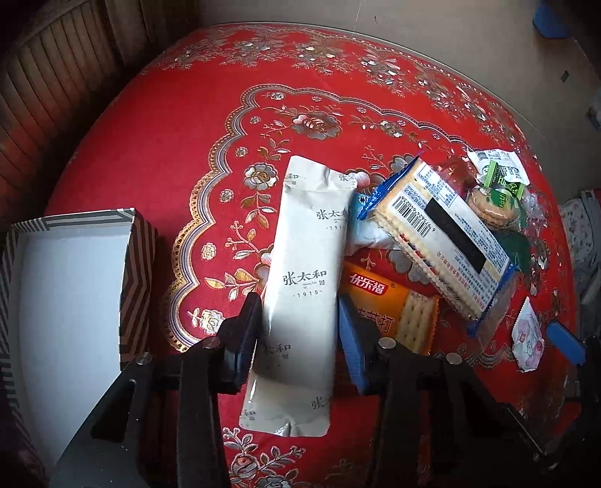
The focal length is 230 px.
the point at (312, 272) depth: 11.5 cm
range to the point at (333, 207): 13.3 cm
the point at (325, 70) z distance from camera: 24.5 cm
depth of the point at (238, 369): 6.9 cm
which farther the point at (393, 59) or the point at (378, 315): the point at (393, 59)
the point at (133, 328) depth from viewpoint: 10.5 cm
